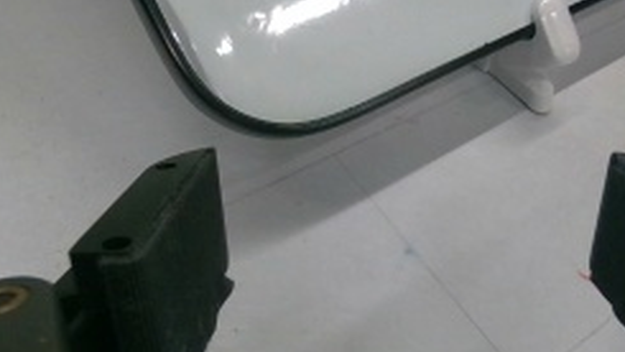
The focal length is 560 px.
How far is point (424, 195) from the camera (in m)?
0.18
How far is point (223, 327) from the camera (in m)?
0.15
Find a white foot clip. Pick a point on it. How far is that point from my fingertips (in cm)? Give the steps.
Where the fingertips would meet: pixel (402, 216), depth ≈ 10.8 cm
White foot clip: pixel (521, 67), depth ≈ 19.0 cm
Ahead = object depth - fingertip depth = 19.0 - 10.8 = 8.2 cm
Right of the fingertips ≈ 4.5 cm
Down from the fingertips ≈ -5.5 cm
Total distance = √(ahead² + right² + down²) = √(8.2² + 4.5² + (-5.5)²) = 10.9 cm
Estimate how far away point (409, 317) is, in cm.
15.3
